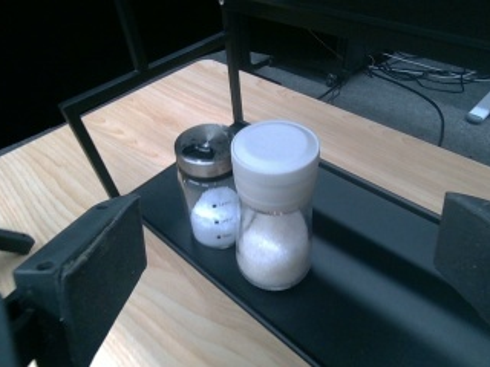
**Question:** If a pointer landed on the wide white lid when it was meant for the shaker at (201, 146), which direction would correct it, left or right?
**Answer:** left

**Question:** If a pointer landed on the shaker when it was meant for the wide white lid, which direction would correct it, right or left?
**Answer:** right

